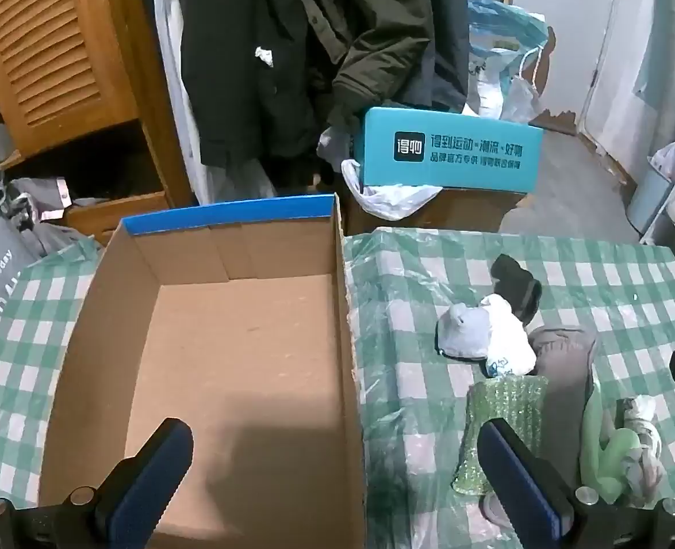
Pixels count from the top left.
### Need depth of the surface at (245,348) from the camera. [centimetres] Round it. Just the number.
34

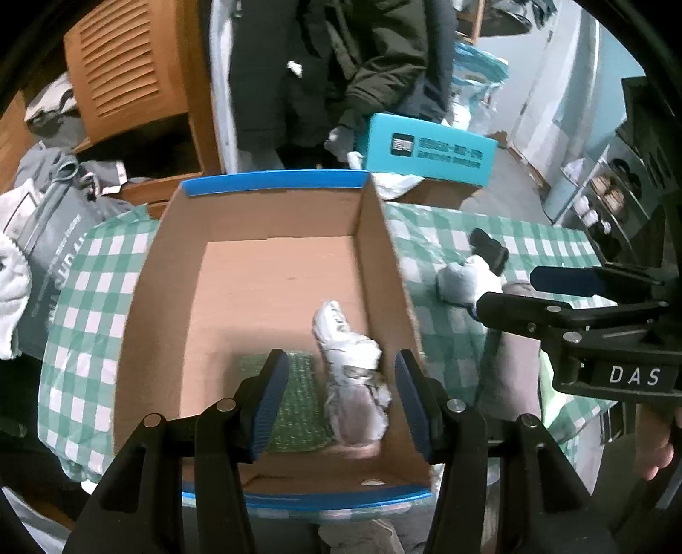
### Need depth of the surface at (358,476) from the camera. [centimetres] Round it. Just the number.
20

